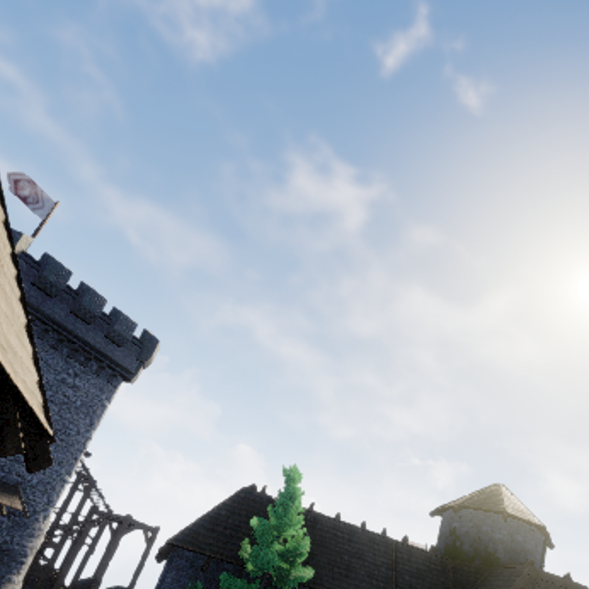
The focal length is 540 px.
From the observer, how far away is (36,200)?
35450 mm

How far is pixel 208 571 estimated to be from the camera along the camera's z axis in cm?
2044

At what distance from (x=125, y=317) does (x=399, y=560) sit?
2284 centimetres

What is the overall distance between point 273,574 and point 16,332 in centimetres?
1468

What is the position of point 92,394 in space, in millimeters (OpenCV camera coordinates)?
(-11923, 6508, 35644)

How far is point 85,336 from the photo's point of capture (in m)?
35.1

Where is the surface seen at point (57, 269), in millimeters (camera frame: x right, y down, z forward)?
(-12574, -886, 33578)

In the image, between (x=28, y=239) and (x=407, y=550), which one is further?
(x=28, y=239)

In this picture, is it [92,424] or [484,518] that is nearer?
[484,518]

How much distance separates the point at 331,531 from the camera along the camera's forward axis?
23.0m

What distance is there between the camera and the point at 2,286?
695 centimetres

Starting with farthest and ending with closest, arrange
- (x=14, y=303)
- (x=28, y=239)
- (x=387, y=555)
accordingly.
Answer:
1. (x=28, y=239)
2. (x=387, y=555)
3. (x=14, y=303)

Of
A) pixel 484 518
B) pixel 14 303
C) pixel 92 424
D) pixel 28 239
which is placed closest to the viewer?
pixel 14 303

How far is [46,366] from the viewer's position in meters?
33.6

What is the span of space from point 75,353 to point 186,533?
56.8 ft

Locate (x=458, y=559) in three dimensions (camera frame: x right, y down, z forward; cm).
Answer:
(803, 1296, 2396)

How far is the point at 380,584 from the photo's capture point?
21.4m

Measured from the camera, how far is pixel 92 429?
35418mm

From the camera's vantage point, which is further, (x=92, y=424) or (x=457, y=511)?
(x=92, y=424)

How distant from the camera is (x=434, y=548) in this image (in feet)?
79.5

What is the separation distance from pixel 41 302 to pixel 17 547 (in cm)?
1344

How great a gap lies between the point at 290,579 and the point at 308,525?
508 cm

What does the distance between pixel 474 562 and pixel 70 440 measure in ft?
79.9
